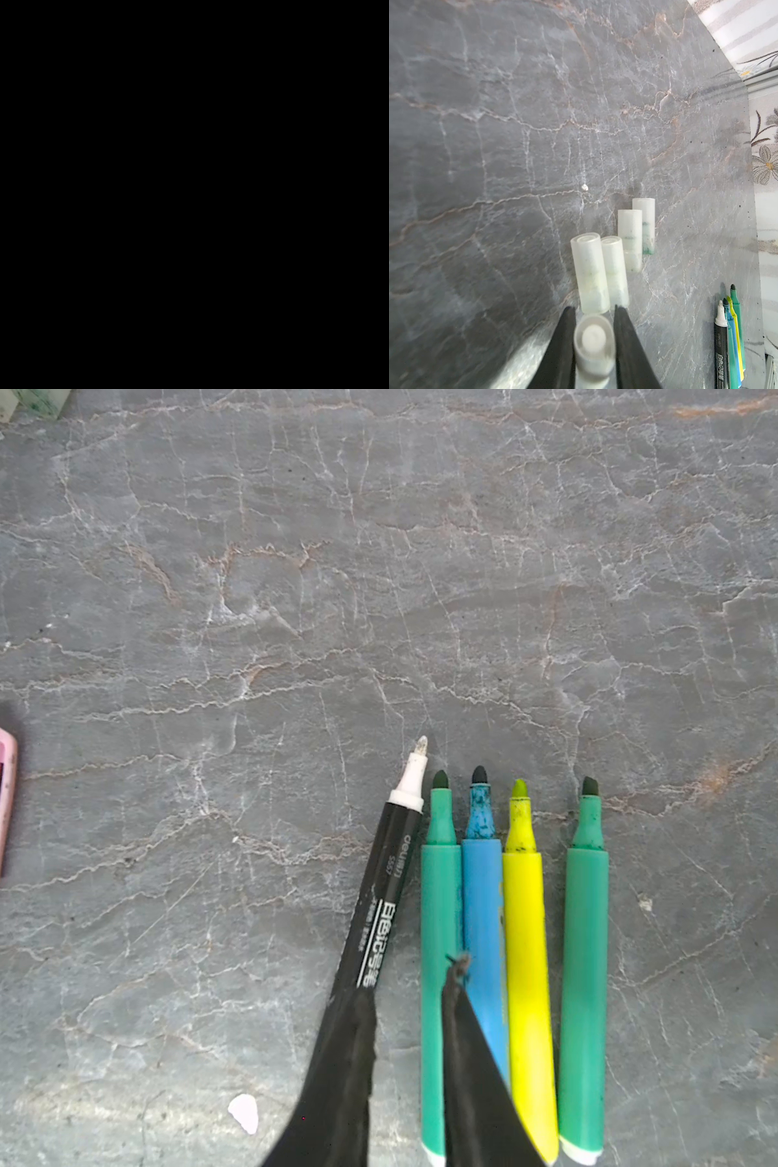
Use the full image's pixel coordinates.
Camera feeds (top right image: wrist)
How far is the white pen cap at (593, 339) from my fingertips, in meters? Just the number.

0.020

